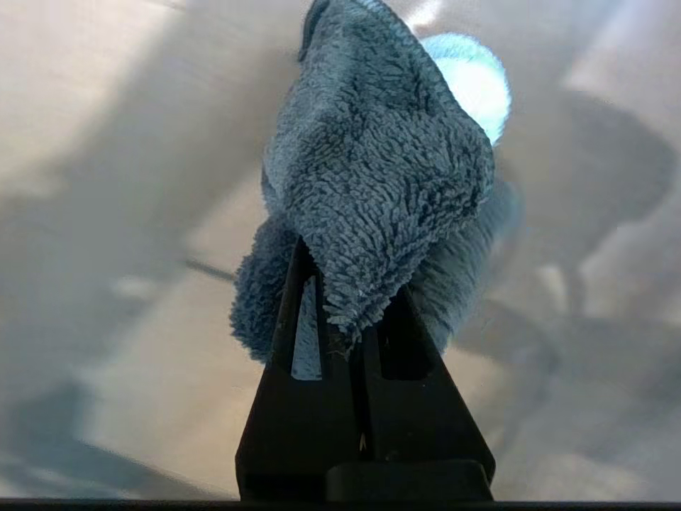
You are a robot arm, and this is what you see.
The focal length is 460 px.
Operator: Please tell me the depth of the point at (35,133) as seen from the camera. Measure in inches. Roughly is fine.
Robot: about 10 inches
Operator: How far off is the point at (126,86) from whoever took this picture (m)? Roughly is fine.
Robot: about 0.25 metres
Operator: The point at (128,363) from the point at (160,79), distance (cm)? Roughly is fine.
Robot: about 20 centimetres
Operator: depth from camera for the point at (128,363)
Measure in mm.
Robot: about 322 millimetres
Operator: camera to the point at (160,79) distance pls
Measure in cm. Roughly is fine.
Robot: about 24 centimetres
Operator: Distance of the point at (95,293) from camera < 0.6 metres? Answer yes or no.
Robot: yes
